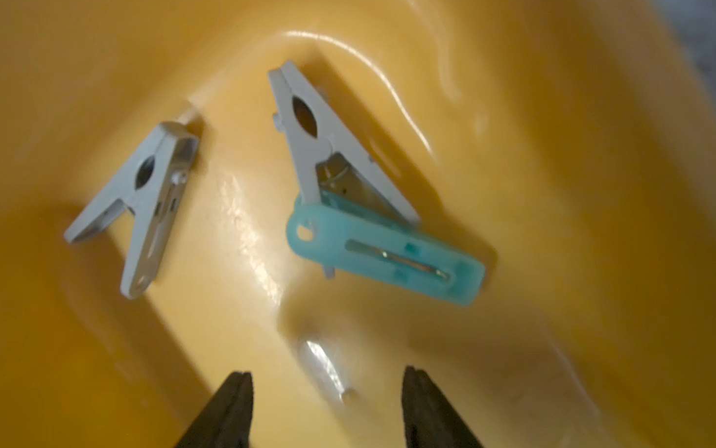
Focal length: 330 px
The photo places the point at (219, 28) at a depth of 9.0 cm.
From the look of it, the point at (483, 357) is 11.4 cm from the camera.
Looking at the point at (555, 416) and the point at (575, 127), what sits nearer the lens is the point at (575, 127).
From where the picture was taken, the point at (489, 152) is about 10.0 cm away.
